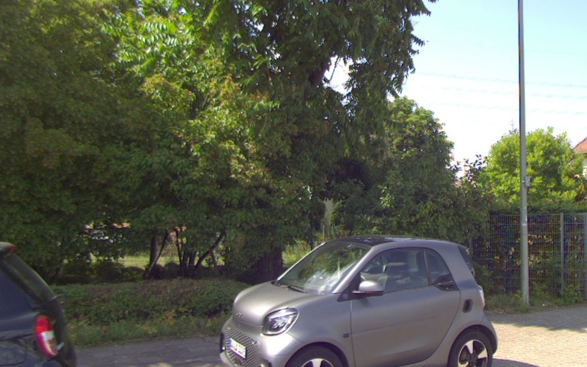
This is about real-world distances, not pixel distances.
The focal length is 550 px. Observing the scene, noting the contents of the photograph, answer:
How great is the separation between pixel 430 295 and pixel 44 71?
7350 millimetres

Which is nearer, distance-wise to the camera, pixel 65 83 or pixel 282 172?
pixel 65 83

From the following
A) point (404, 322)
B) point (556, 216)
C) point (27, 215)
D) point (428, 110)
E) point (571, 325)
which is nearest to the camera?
point (404, 322)

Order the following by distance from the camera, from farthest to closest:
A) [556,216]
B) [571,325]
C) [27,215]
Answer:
[556,216]
[27,215]
[571,325]

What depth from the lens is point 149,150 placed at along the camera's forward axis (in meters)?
9.70

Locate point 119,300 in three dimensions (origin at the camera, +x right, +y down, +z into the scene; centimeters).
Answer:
(-256, 170, 872)

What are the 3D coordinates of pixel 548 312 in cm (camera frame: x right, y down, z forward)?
(485, 236, 987)

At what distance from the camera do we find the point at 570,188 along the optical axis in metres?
28.9

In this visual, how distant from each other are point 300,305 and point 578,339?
5158 millimetres

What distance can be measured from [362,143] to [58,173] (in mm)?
5828

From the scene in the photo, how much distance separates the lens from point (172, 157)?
955cm

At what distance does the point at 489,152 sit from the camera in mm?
32988

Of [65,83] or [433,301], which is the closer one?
[433,301]

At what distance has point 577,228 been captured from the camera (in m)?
11.7

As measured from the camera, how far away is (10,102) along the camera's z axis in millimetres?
8959

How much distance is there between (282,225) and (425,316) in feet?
19.2

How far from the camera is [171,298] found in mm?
8915

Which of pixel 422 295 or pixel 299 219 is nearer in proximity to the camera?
pixel 422 295

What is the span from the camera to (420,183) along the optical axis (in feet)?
33.4

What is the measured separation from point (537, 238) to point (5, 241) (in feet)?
34.8

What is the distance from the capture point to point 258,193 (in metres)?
9.77

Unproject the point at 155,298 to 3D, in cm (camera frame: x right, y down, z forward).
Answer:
(-211, 172, 893)

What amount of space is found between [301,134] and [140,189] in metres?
3.61
